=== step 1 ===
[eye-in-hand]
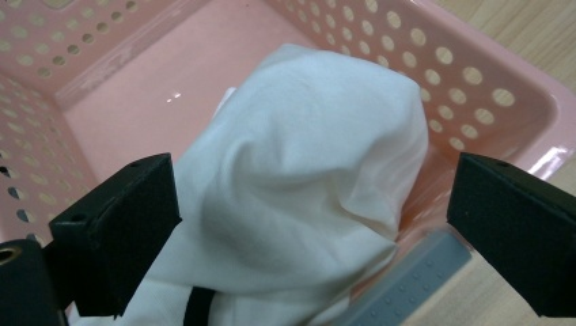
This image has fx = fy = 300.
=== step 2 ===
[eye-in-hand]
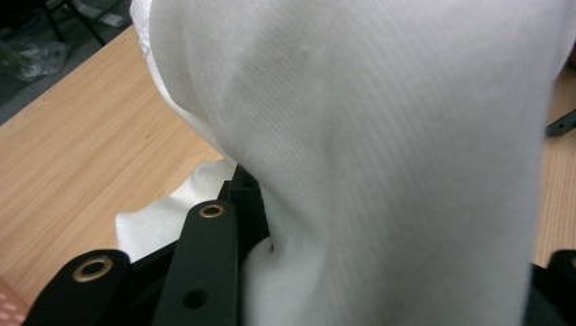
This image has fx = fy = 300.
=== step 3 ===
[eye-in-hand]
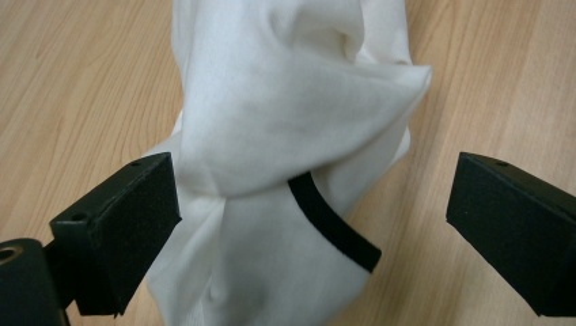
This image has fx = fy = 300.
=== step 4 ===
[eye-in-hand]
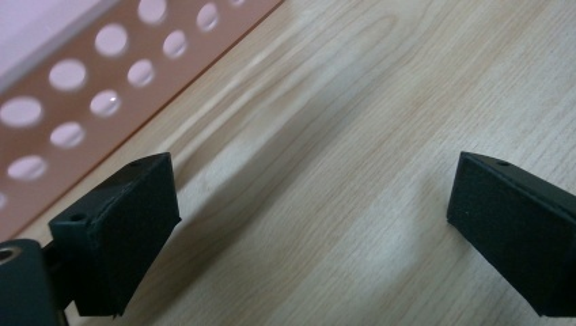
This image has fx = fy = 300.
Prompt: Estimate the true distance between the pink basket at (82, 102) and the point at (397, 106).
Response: about 0.107 m

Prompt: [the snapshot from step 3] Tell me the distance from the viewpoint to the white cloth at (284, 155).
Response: about 0.101 m

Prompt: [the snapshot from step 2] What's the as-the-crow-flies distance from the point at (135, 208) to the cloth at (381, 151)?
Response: about 0.280 m

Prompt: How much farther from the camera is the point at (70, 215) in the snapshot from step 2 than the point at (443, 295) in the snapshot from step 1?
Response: 0.114 m

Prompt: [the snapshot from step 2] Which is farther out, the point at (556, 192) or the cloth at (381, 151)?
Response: the point at (556, 192)

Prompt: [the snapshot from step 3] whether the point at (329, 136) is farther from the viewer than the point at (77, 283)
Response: yes

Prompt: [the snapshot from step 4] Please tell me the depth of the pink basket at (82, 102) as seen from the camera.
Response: about 0.089 m

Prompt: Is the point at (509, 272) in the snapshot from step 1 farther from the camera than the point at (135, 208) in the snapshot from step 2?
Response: no

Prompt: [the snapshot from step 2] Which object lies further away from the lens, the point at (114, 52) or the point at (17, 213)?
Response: the point at (114, 52)

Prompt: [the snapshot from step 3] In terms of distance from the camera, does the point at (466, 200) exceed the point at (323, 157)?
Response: no

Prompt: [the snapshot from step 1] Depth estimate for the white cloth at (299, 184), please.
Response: about 0.112 m

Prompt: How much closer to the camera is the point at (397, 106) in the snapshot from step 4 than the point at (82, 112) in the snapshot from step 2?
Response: 0.238 m

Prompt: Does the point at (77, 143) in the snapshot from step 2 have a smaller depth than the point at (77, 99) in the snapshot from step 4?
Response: no

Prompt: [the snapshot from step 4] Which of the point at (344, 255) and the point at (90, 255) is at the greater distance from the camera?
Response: the point at (344, 255)

